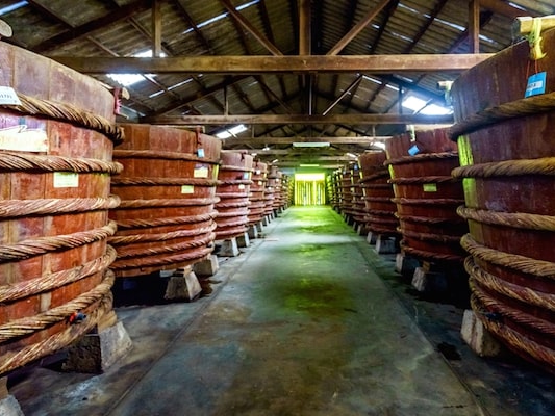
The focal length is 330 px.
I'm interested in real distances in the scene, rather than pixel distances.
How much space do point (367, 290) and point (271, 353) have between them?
6.45 feet

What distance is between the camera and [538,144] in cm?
168

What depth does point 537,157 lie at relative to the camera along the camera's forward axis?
66.4 inches

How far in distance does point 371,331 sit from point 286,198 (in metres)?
19.6

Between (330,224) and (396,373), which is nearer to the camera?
(396,373)

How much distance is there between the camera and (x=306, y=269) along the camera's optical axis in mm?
5115

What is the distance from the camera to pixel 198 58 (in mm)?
4769

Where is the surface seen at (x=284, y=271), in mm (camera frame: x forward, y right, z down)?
(4990, 96, 966)

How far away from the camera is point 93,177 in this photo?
6.36 feet

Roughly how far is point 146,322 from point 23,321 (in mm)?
1551

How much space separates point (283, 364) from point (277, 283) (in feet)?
6.96

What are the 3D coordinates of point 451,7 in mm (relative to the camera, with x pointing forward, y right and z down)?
(6295, 3173, -3683)

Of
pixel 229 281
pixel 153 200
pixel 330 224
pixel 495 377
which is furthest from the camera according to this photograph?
pixel 330 224

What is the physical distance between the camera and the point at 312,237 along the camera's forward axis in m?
8.70

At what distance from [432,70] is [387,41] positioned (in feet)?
14.2

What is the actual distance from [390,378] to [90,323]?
1.88 m

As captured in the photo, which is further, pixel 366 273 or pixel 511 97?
pixel 366 273

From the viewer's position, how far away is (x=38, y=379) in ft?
6.52

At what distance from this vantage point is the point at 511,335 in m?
1.93

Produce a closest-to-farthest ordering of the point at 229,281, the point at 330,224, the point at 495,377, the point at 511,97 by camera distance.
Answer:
the point at 511,97, the point at 495,377, the point at 229,281, the point at 330,224

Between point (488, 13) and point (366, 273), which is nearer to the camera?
point (366, 273)

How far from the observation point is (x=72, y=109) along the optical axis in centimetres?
167

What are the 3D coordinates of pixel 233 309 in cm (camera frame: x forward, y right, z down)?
(334, -45, 103)
